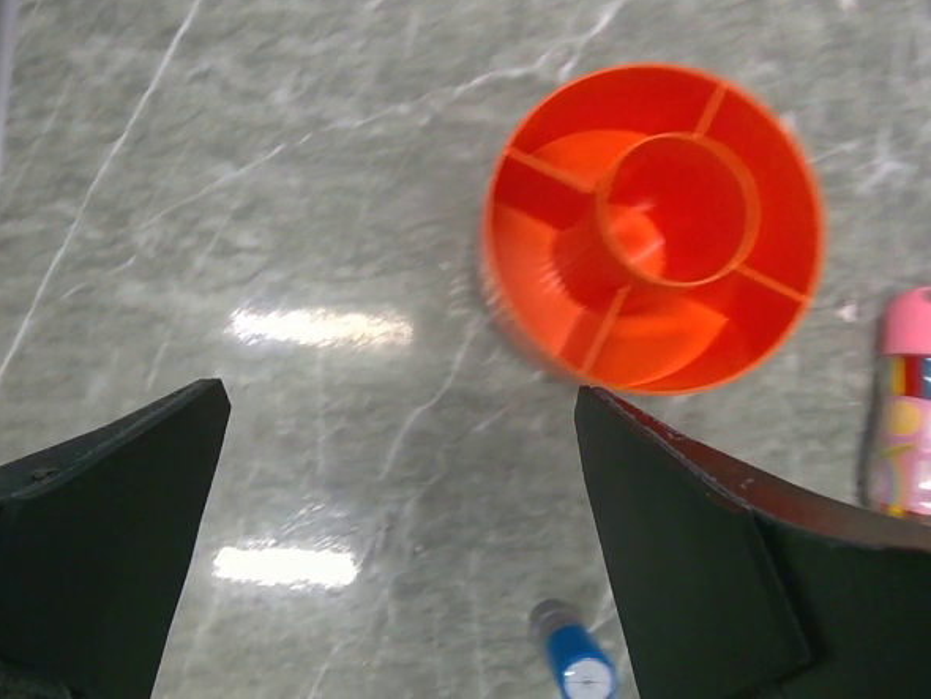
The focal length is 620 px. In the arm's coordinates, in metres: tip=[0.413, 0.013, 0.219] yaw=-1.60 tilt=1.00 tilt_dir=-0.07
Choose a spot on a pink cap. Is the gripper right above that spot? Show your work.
Pink cap: pixel (908, 316)
Where the gripper would land: (388, 398)
Gap right in the image ≈ 0.293 m
Gap up in the image ≈ 0.051 m
Image right, in the arm's axes = (cos(yaw), sin(yaw)) = (cos(-1.60), sin(-1.60)) = (-0.029, -1.000)
Image up, in the arm's axes = (-sin(yaw), cos(yaw)) = (1.000, -0.029)
Move = gap right × image right + gap up × image up = 0.293 × (-0.029, -1.000) + 0.051 × (1.000, -0.029) = (0.043, -0.294) m
Goal = tip + move = (0.413, 0.013) + (0.043, -0.294) = (0.456, -0.281) m
Distance to move = √(0.043² + (-0.294)²) = 0.297 m
Lined up (within 0.02 m)? 0.297 ≥ 0.02, so no
